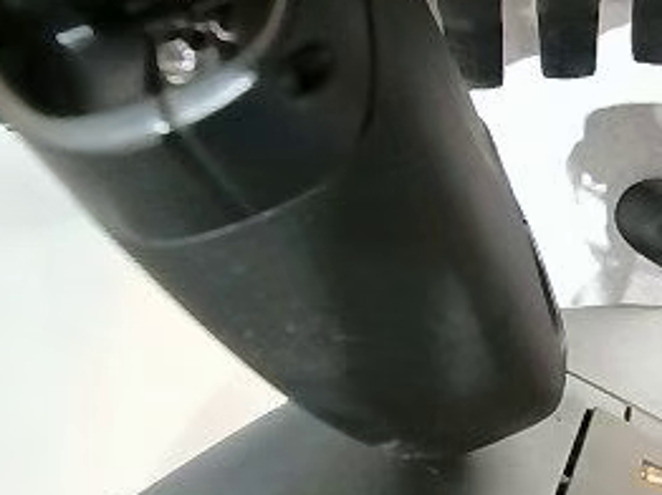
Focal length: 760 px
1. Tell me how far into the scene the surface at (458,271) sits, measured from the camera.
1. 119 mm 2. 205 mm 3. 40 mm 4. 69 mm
4. 69 mm
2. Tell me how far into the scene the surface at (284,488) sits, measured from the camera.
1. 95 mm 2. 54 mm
1. 95 mm
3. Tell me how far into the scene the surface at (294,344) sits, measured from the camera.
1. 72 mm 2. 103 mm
1. 72 mm
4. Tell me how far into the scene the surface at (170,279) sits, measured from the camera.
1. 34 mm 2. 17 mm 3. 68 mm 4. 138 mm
3. 68 mm
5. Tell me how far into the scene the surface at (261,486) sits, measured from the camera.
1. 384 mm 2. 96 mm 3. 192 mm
2. 96 mm
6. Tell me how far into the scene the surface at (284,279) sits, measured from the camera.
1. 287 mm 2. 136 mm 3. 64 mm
3. 64 mm
